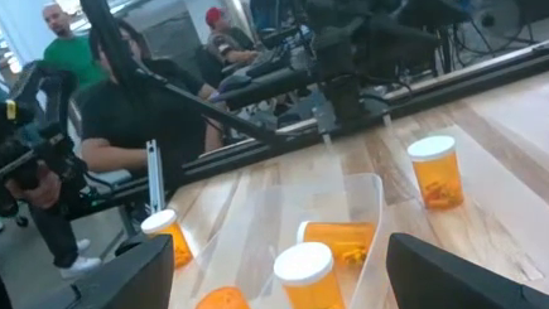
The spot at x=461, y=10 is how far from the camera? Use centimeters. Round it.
That's 50cm.
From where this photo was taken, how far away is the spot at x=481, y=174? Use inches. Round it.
About 19in from the camera.
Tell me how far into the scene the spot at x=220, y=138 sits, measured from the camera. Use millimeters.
Roughly 863mm.
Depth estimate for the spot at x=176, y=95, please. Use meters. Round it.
Somewhere near 0.77m.
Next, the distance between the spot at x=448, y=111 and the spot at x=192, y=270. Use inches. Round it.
19in
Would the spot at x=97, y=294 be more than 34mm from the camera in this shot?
yes
